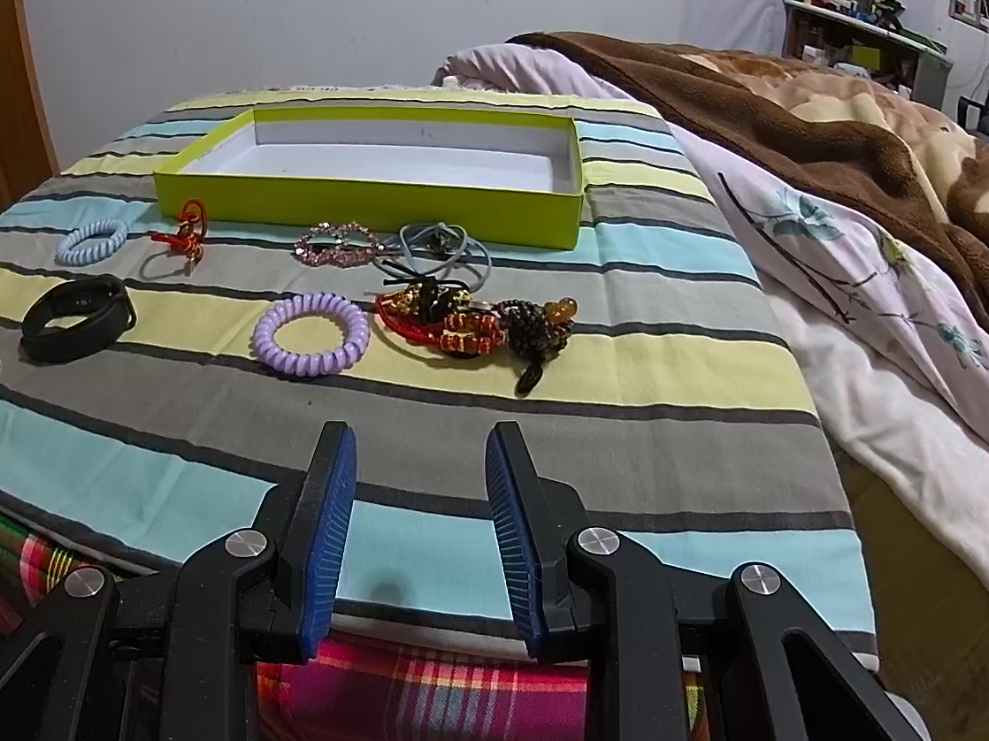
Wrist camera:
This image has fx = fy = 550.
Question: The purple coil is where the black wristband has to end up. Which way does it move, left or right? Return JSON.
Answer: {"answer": "right"}

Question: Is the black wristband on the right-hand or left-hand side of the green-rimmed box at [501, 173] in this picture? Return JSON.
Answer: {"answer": "left"}

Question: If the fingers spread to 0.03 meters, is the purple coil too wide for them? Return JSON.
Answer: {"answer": true}

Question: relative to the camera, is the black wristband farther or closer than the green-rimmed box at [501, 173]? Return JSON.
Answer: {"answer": "closer"}

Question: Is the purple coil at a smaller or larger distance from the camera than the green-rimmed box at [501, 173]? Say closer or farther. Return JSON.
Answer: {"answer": "closer"}

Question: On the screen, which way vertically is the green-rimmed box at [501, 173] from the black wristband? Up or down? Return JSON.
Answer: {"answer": "up"}

